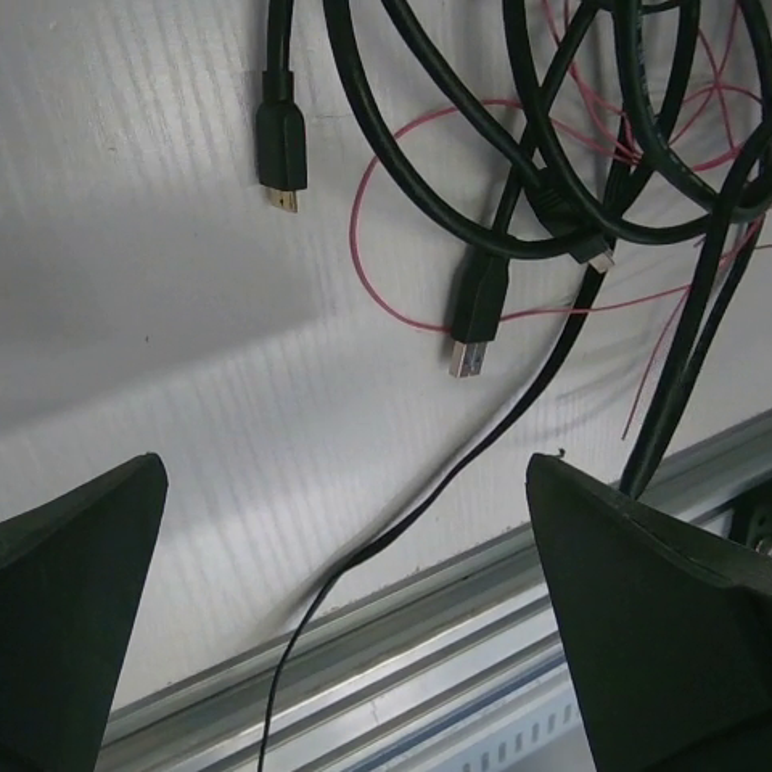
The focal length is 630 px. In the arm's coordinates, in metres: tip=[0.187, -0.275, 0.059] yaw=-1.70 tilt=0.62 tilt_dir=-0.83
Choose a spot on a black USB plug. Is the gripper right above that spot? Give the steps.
Black USB plug: pixel (279, 119)
Where the gripper would land: (250, 395)
Gap right in the picture ≈ 0.008 m
Gap up in the picture ≈ 0.078 m
Picture right, in the arm's axes = (cos(yaw), sin(yaw)) = (cos(-1.70), sin(-1.70)) = (-0.129, -0.992)
Picture up, in the arm's axes = (-sin(yaw), cos(yaw)) = (0.992, -0.129)
Move = gap right * picture right + gap up * picture up = 0.008 * (-0.129, -0.992) + 0.078 * (0.992, -0.129) = (0.076, -0.018) m
Goal = tip + move = (0.187, -0.275) + (0.076, -0.018) = (0.263, -0.293) m
Length of the move = sqrt(0.076^2 + (-0.018)^2) = 0.078 m
Lined up (within 0.02 m)? 0.078 >= 0.02, so no
